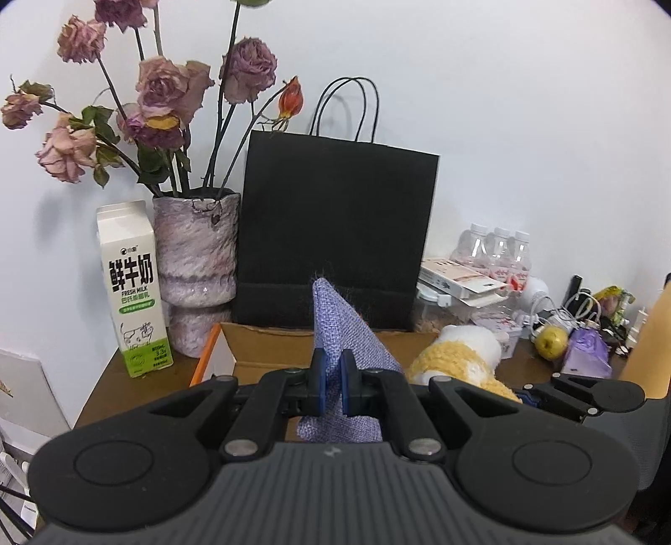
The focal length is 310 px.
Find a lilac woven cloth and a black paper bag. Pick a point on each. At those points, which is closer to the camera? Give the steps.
Lilac woven cloth: at (344, 336), depth ≈ 16.3 cm
Black paper bag: at (336, 235), depth ≈ 40.6 cm
Depths: 16.3 < 40.6
Answer: lilac woven cloth
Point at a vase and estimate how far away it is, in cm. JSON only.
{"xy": [195, 268], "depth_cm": 36.8}
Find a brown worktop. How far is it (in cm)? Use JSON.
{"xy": [139, 386], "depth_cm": 34.8}
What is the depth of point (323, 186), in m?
0.38
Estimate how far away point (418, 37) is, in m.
0.41
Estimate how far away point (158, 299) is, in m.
0.36
